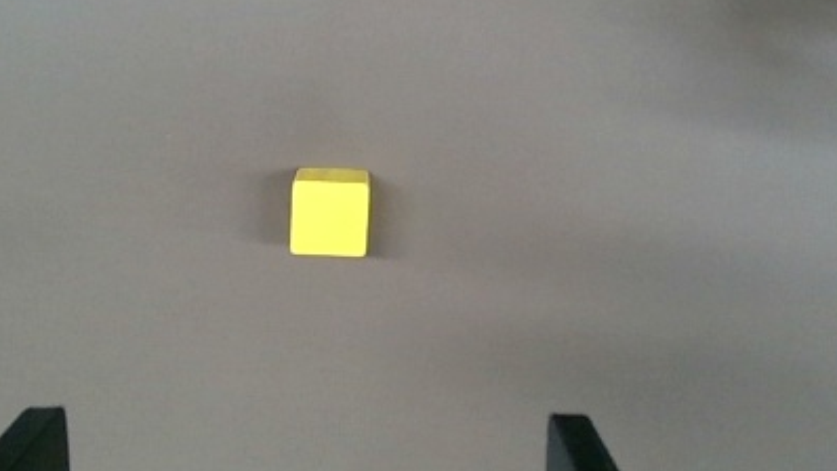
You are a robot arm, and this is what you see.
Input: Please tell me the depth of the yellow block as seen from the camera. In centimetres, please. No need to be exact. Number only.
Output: 52
